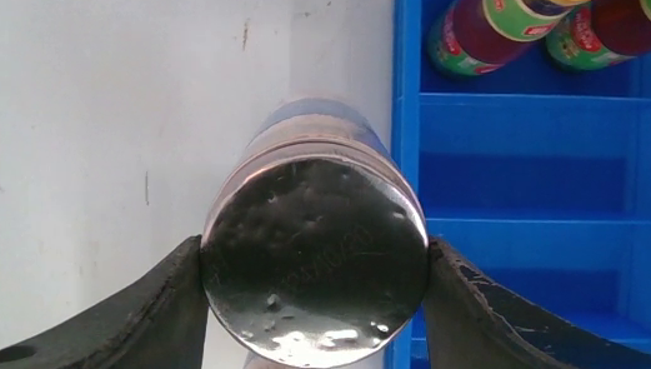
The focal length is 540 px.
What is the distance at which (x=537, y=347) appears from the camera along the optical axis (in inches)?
2.90

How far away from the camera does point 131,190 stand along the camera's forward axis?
1.363ft

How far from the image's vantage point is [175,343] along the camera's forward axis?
0.10 metres

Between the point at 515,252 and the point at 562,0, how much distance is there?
237 mm

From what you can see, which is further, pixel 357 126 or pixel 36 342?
pixel 357 126

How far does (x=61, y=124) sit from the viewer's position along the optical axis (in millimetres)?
411

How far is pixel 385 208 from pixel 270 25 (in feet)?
1.04

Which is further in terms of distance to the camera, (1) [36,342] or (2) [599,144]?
(2) [599,144]

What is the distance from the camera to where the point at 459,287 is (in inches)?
4.10

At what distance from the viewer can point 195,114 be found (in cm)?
41.2

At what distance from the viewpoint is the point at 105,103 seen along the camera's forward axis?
1.346 feet

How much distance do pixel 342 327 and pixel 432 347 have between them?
2.3 centimetres

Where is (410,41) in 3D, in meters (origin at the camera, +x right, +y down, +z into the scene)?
(0.052, -0.087, 0.329)

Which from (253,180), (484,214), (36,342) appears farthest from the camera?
(484,214)

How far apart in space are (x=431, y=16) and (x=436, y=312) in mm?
302

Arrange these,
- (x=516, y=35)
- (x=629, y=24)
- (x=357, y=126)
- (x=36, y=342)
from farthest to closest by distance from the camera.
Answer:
1. (x=629, y=24)
2. (x=516, y=35)
3. (x=357, y=126)
4. (x=36, y=342)

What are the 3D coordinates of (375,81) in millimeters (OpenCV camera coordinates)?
(38, -79, 414)

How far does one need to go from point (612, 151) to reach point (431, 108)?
0.15 m

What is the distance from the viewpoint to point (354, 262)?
0.13 meters

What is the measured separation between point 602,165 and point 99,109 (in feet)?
1.28

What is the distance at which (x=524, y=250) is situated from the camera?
0.42 m

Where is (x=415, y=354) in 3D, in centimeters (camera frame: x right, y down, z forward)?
(7.1, 13.3, 42.1)
